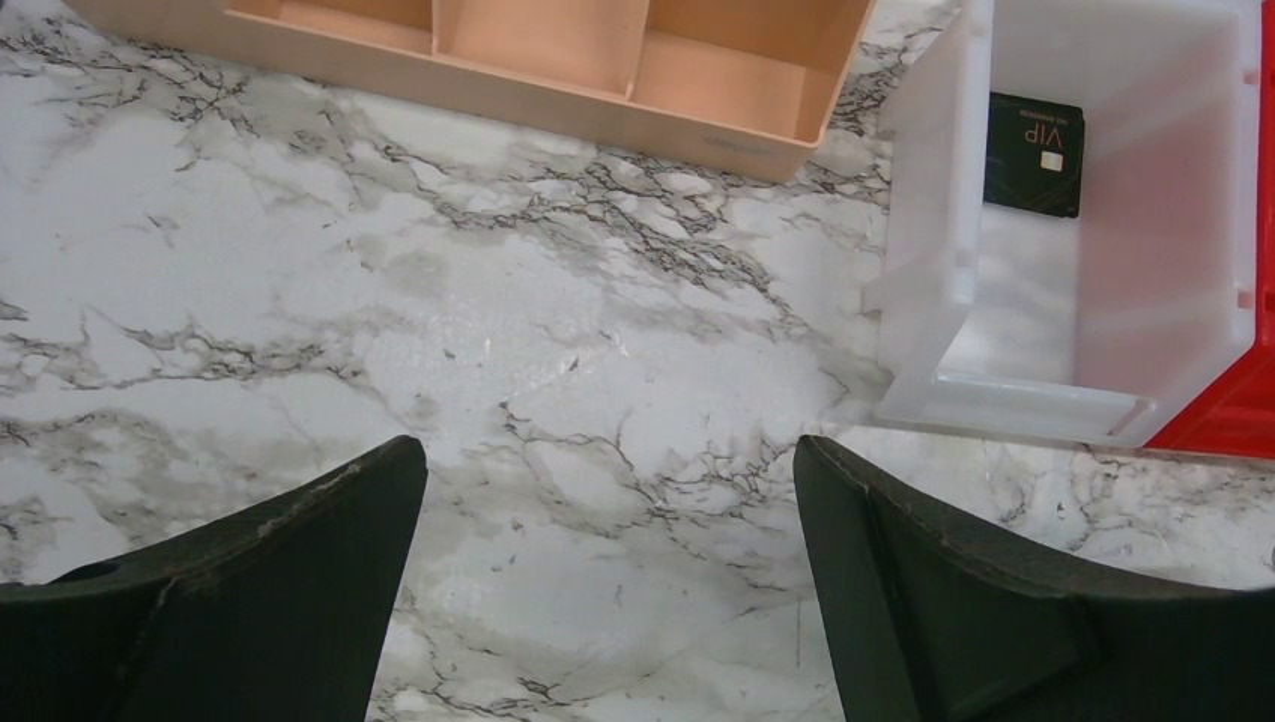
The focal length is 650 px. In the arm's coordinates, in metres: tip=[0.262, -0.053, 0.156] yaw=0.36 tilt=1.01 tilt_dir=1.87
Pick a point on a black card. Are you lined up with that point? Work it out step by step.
Black card: pixel (1033, 127)
Spot straight below the gripper: (596, 454)
Offset right in the picture ~ 0.215 m
Offset up in the picture ~ 0.159 m
Picture right, in the arm's axes = (cos(yaw), sin(yaw)) = (cos(0.36), sin(0.36)) = (0.936, 0.352)
Picture up, in the arm's axes = (-sin(yaw), cos(yaw)) = (-0.352, 0.936)
Move = offset right * picture right + offset up * picture up = 0.215 * (0.936, 0.352) + 0.159 * (-0.352, 0.936) = (0.145, 0.225) m
Target = tip + move = (0.262, -0.053) + (0.145, 0.225) = (0.407, 0.172) m
Length of the move = sqrt(0.145**2 + 0.225**2) = 0.268 m
Lined up (within 0.02 m)? 0.268 >= 0.02, so no
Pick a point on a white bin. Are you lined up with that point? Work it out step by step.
White bin: pixel (1069, 322)
Spot straight below the gripper: (596, 454)
Offset right in the picture ~ 0.230 m
Offset up in the picture ~ 0.062 m
Picture right, in the arm's axes = (cos(yaw), sin(yaw)) = (cos(0.36), sin(0.36)) = (0.936, 0.352)
Picture up, in the arm's axes = (-sin(yaw), cos(yaw)) = (-0.352, 0.936)
Move = offset right * picture right + offset up * picture up = 0.230 * (0.936, 0.352) + 0.062 * (-0.352, 0.936) = (0.193, 0.139) m
Target = tip + move = (0.262, -0.053) + (0.193, 0.139) = (0.455, 0.086) m
Length of the move = sqrt(0.193**2 + 0.139**2) = 0.238 m
Lined up (within 0.02 m)? 0.238 >= 0.02, so no
